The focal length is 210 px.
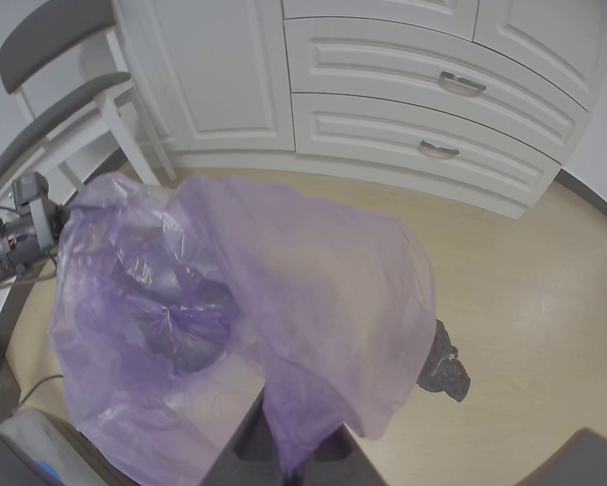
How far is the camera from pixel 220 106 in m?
0.547

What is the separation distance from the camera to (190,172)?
75.7cm

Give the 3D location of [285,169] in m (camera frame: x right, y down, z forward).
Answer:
(-0.058, -0.251, 0.708)

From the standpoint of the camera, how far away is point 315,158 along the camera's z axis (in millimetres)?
648

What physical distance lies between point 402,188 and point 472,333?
1.501 ft

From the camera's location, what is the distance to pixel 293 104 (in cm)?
51.3

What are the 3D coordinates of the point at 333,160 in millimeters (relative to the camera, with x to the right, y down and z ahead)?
(93, -253, 639)

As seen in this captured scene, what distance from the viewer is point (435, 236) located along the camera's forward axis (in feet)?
1.742

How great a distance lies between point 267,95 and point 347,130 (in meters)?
0.228

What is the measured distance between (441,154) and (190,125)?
0.760 metres

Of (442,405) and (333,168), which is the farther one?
(333,168)

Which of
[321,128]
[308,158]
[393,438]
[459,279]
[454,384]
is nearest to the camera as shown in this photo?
[454,384]

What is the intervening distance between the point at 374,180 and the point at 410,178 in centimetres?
11.1

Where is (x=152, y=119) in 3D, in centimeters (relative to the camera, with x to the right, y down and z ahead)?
(-52.2, -45.6, 59.4)

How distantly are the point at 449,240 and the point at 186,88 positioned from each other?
2.823 ft

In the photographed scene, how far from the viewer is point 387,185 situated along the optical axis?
65.7cm

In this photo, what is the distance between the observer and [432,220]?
1.859 ft

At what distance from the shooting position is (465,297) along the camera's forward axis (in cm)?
42.2

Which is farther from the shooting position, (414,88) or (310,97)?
(310,97)

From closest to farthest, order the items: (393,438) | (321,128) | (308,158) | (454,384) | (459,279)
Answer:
(454,384)
(393,438)
(459,279)
(321,128)
(308,158)

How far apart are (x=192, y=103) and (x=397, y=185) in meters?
0.681

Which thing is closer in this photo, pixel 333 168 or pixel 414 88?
pixel 414 88

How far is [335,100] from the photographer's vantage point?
1.582ft
